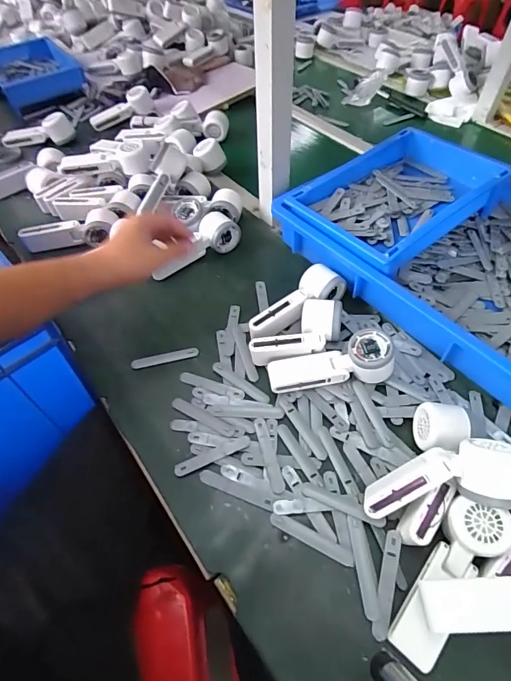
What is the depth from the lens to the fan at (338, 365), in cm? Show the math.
Opposite edges: (266, 367), (394, 354)
Actual size across the line of sight ≈ 17.6 cm
Size in the image = √((394 - 266)² + (367 - 354)²) = 129 px
Focal length ≈ 390 px
Depth = focal length · actual size / size in the image = 390 · 17.6 / 129 = 53.2 cm
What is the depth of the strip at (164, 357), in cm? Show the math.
Opposite edges: (131, 366), (199, 351)
Actual size across the line of sight ≈ 10.3 cm
Size in the image = √((199 - 131)² + (366 - 351)²) = 70 px
Depth = focal length · actual size / size in the image = 390 · 10.3 / 70 = 57.4 cm
